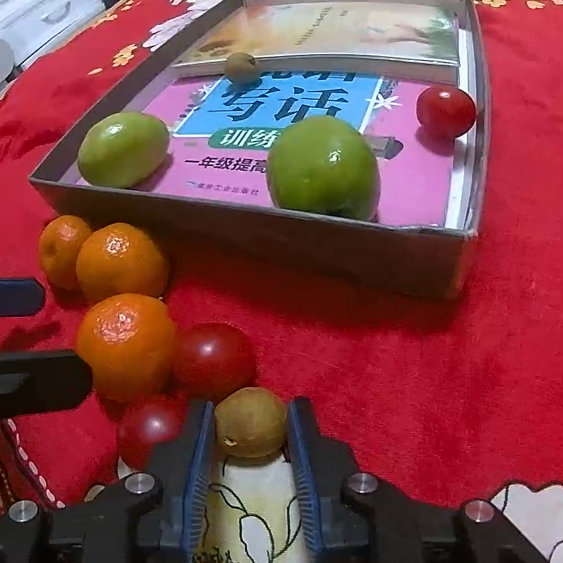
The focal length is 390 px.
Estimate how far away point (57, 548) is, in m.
0.061
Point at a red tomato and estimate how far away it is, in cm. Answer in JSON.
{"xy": [150, 421], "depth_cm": 12.2}
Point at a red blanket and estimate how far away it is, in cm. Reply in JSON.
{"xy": [462, 413], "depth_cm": 10.6}
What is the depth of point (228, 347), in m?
0.130
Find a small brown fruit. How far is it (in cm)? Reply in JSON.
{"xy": [252, 415], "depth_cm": 11.6}
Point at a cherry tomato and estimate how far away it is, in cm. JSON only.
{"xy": [213, 356], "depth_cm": 12.9}
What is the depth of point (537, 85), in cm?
16.1
